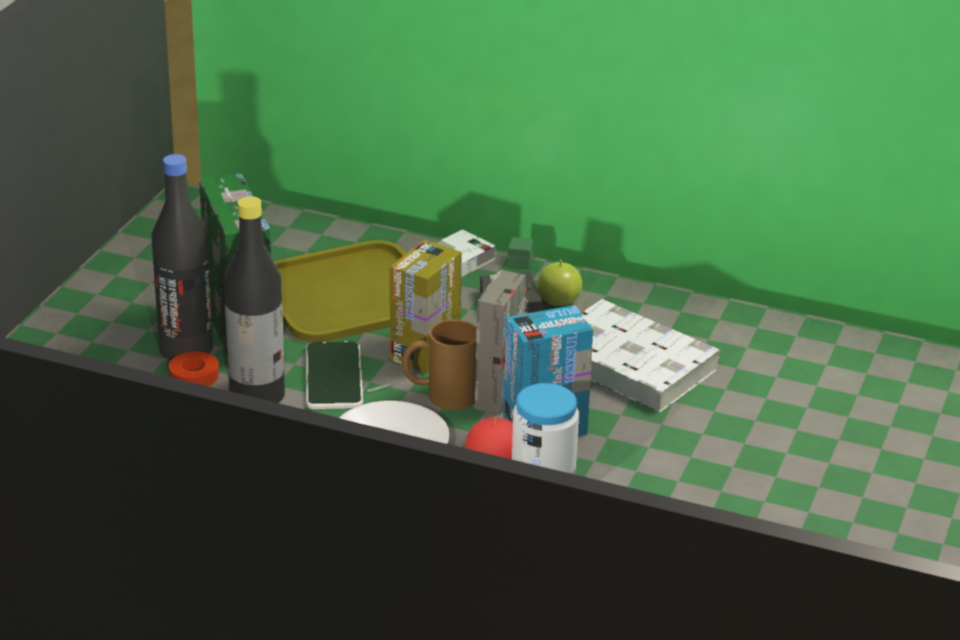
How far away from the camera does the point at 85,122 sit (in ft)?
10.407

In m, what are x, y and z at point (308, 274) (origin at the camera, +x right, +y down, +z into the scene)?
(-0.257, -0.068, 3.238)

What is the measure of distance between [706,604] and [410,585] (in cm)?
30.4

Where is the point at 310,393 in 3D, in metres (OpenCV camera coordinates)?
(-0.232, 0.101, 2.961)

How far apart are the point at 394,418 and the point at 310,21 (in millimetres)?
788

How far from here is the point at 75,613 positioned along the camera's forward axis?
232.5 cm

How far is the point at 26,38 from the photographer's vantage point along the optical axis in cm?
296.5

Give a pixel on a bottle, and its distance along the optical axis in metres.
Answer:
[254,312], 2.858 metres

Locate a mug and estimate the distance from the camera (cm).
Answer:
[448, 364], 291.1 cm

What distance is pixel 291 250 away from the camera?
10.837 feet

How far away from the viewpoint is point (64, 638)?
2.352 m

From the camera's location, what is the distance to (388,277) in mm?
3236

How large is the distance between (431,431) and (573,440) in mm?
246

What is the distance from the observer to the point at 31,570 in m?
2.317

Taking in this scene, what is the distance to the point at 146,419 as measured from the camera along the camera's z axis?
2144 millimetres

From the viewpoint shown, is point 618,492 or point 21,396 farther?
point 21,396

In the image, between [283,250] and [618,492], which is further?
[283,250]

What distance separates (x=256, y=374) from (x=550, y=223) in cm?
69.6

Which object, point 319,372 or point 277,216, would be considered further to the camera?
point 277,216
